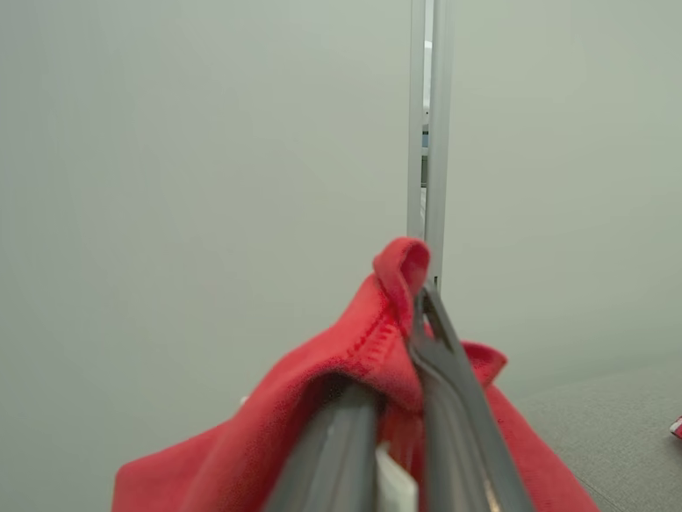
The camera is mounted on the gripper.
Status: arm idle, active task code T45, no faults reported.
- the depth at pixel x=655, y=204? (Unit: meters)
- approx. 1.046 m
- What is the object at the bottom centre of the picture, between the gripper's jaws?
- It is a piece of red fabric with a stitched seam.
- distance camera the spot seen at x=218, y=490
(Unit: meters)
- approx. 0.066 m
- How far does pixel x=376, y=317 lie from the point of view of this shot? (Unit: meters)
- approx. 0.077 m
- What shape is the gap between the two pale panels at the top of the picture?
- A narrow vertical strip
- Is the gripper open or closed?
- Closed on some fabric
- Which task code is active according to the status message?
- T45
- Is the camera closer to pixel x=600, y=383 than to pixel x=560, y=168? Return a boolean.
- true
